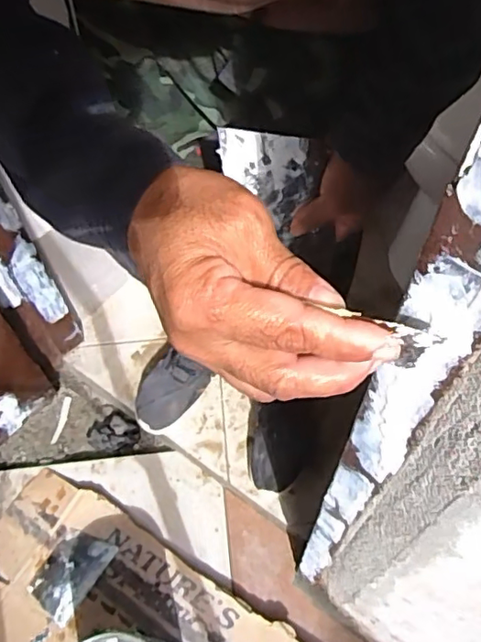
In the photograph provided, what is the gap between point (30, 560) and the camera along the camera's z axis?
1014 millimetres

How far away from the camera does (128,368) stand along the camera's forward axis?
1.203 meters

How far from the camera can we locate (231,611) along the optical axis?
37.18 inches

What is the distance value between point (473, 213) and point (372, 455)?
24.0cm

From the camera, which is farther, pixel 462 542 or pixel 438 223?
pixel 462 542

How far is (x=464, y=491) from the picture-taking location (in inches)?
12.56

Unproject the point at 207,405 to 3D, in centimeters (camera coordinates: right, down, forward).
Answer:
(-6.5, 16.9, 114.3)

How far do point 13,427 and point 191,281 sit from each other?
101.7 centimetres

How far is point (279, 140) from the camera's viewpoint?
515 mm

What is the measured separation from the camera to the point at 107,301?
4.271 feet

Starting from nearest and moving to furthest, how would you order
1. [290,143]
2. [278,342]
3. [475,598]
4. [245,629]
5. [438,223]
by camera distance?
[438,223]
[278,342]
[475,598]
[290,143]
[245,629]

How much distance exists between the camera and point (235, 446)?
108.8 centimetres

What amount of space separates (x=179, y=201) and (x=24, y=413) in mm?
993

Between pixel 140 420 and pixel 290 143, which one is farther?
pixel 140 420

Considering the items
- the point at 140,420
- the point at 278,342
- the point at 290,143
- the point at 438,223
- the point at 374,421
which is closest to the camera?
the point at 438,223

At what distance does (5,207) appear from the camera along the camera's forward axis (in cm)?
87.2

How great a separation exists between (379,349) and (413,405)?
0.092 meters

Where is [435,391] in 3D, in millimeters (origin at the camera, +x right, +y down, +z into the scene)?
(99, 36, 286)

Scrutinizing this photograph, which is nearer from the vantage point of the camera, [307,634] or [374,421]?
[374,421]

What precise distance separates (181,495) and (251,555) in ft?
0.560

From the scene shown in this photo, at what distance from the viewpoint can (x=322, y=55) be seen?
1.702ft

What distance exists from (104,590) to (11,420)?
0.364 meters

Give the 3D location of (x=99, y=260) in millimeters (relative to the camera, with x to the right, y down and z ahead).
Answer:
(-284, -120, 1192)
